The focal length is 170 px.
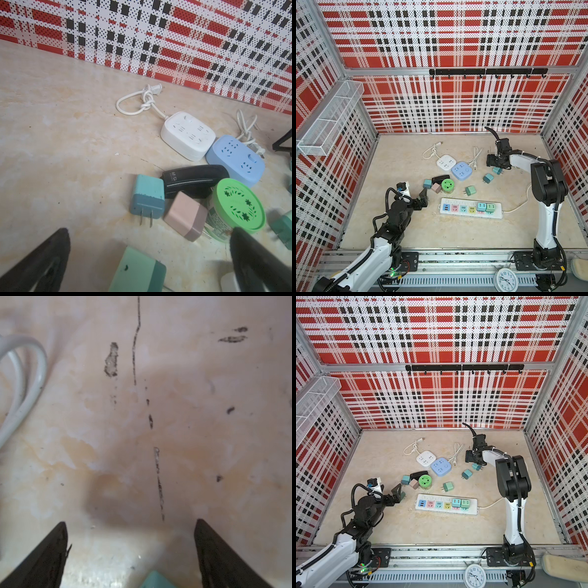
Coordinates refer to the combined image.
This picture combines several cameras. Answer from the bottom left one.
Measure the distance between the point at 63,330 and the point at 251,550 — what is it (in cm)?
17.7

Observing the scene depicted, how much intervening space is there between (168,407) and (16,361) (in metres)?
0.11

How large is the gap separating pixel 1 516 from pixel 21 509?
0.056 ft

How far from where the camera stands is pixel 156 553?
4.14 inches

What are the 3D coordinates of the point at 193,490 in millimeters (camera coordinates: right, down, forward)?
(28, 27, 104)

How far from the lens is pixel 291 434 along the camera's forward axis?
101 mm

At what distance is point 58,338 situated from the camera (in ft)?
0.36

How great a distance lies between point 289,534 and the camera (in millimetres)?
101

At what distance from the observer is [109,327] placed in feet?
0.36

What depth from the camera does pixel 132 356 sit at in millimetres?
108

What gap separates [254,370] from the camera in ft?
0.34

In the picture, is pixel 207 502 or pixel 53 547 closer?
pixel 53 547

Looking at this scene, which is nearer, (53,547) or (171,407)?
(53,547)

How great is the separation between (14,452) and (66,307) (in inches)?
4.12

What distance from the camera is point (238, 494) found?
103mm

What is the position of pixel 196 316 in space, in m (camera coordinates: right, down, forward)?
(0.031, -0.073, 0.106)
